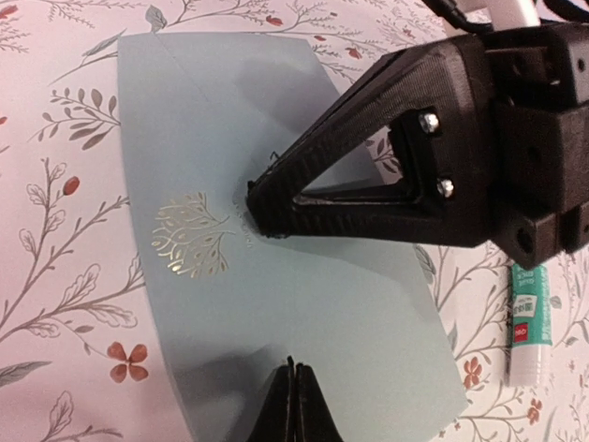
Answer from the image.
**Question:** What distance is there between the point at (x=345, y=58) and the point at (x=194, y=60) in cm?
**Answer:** 9.4

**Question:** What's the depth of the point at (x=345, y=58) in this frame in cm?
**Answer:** 18.1

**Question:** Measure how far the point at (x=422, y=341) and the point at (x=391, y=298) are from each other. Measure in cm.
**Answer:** 2.5

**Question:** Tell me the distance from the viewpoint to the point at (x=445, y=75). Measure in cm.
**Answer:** 7.3

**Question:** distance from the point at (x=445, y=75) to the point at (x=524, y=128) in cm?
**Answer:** 2.6

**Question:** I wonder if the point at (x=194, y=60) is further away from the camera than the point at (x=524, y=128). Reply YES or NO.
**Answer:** YES

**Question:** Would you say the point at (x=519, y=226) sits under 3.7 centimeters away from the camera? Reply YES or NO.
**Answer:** NO

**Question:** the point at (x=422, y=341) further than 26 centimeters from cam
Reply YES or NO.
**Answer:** NO

